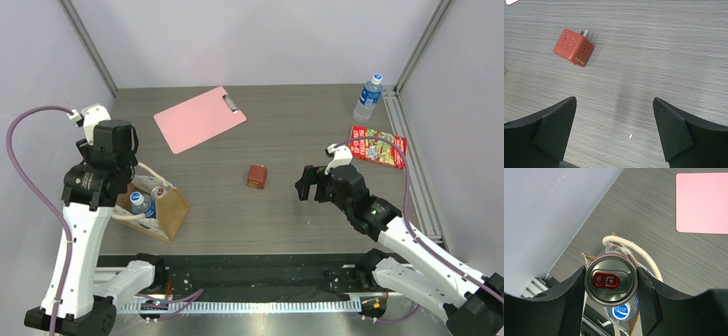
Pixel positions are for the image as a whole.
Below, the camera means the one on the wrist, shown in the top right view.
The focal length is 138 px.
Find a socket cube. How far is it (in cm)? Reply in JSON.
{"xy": [572, 47], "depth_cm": 27.2}
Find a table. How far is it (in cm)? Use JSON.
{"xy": [661, 52], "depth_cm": 28.2}
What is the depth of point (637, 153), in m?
0.266
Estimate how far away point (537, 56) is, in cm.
36.5
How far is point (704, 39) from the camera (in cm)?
26.4
